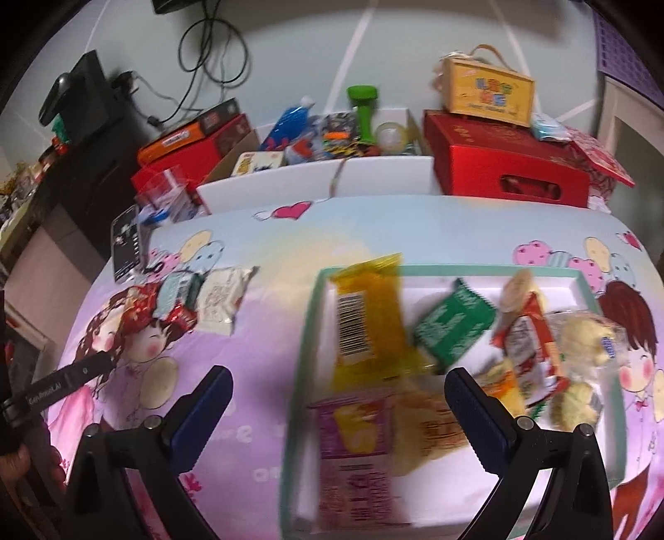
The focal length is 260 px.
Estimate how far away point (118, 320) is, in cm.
28.6
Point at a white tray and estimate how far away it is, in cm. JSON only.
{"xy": [441, 495], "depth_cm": 13.2}
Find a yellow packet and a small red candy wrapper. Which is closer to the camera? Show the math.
Yellow packet: pixel (374, 351), depth ≈ 16.9 cm
Small red candy wrapper: pixel (181, 315), depth ≈ 23.8 cm
Depths: 16.9 < 23.8
Closer to the camera: yellow packet
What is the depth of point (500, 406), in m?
0.069
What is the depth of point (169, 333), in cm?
25.8
